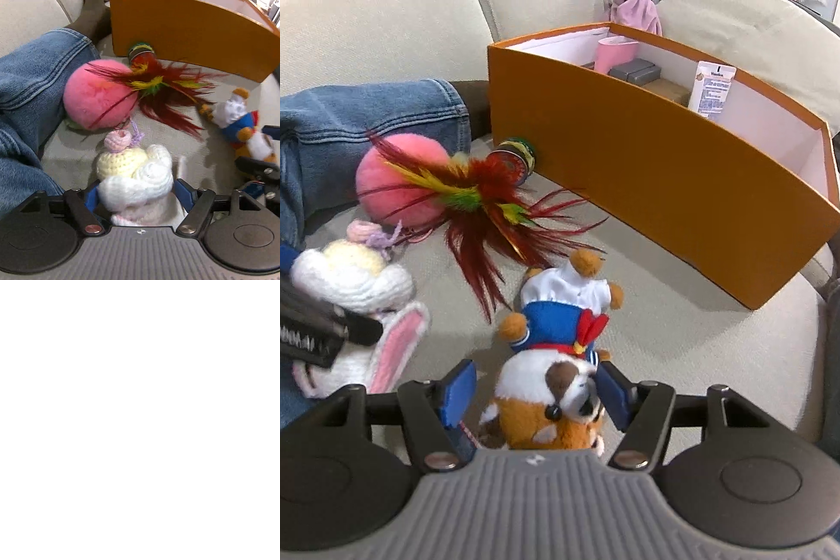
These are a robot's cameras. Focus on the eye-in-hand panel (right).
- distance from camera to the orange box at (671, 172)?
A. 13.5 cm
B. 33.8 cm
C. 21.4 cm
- C. 21.4 cm
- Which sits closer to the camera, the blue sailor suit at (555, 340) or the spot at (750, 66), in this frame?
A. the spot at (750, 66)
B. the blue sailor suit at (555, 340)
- B. the blue sailor suit at (555, 340)
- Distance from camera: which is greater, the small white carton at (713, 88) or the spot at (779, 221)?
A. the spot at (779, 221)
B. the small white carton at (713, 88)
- B. the small white carton at (713, 88)
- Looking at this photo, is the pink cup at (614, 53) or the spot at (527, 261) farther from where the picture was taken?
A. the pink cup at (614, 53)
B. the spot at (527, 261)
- A. the pink cup at (614, 53)
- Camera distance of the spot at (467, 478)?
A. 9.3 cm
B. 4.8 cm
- B. 4.8 cm
